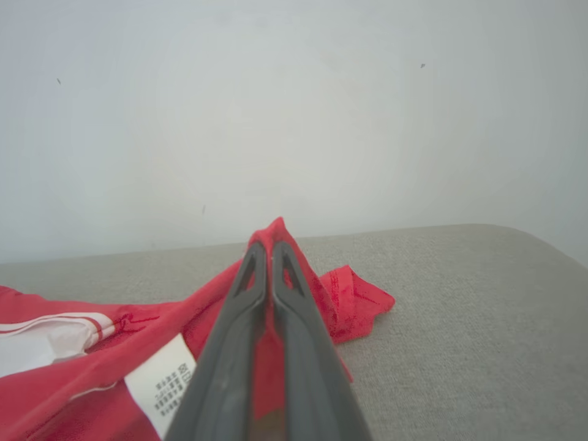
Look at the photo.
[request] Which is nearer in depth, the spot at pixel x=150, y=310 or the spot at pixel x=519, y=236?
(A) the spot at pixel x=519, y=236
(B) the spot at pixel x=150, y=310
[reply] (B) the spot at pixel x=150, y=310
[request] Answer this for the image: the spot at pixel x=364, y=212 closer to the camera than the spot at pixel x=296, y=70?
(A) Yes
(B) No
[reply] (B) No
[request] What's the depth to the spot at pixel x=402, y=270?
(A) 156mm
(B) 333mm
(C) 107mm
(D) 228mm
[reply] (B) 333mm
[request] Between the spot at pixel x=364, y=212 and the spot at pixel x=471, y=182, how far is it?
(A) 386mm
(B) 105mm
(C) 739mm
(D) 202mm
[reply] (D) 202mm
